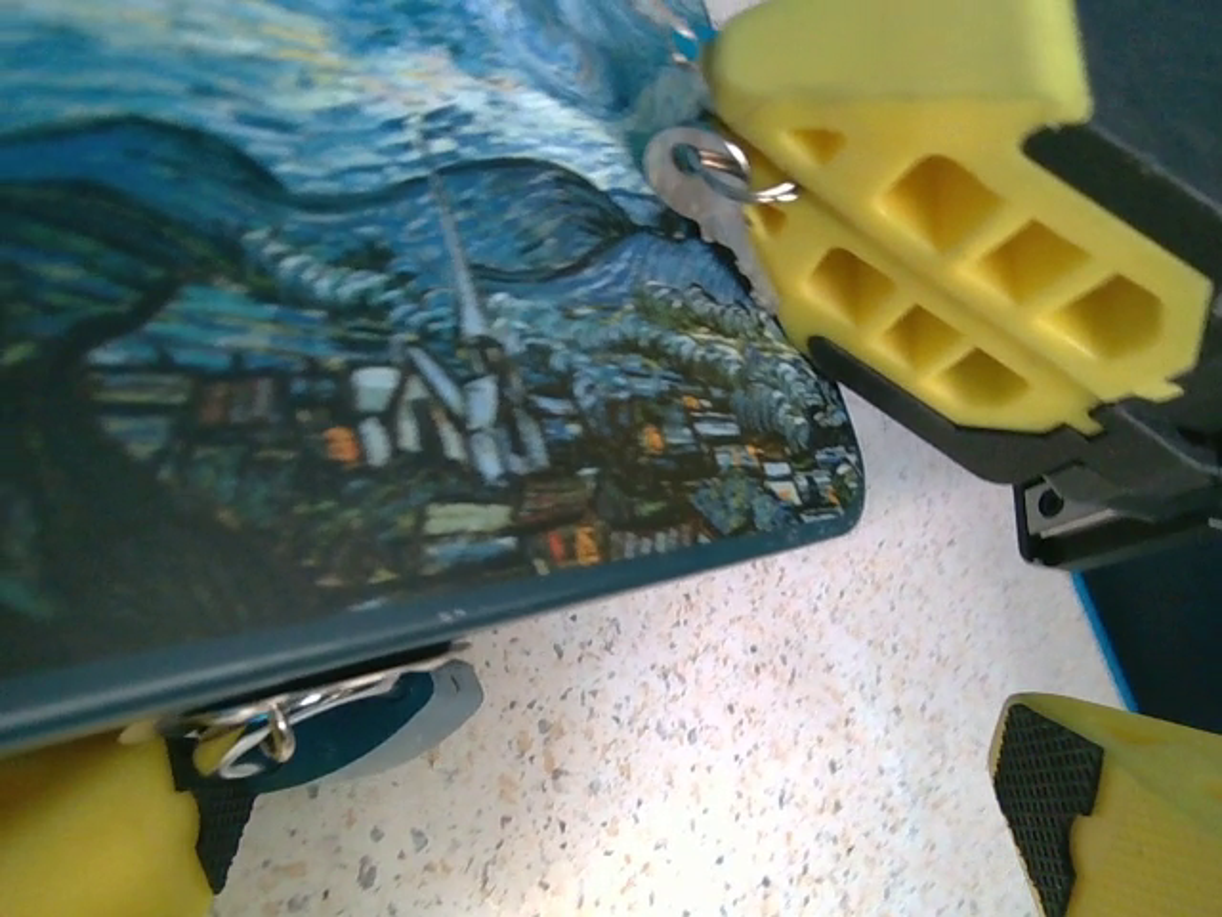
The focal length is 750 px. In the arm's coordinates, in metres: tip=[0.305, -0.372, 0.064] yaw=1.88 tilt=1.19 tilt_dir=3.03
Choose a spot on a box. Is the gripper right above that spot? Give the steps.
Box: at (384, 344)
Where the gripper would land: (398, 770)
Offset right in the picture ≈ -0.051 m
Offset up in the picture ≈ 0.019 m
Picture right, in the arm's axes = (cos(yaw), sin(yaw)) = (cos(1.88), sin(1.88)) = (-0.304, 0.953)
Picture up, in the arm's axes = (-sin(yaw), cos(yaw)) = (-0.953, -0.304)
Move = offset right * picture right + offset up * picture up = -0.051 * (-0.304, 0.953) + 0.019 * (-0.953, -0.304) = (-0.003, -0.054) m
Target = tip + move = (0.305, -0.372) + (-0.003, -0.054) = (0.302, -0.426) m
Length of the move = sqrt((-0.003)^2 + (-0.054)^2) = 0.054 m
Lined up (within 0.02 m)? 0.054 >= 0.02, so no
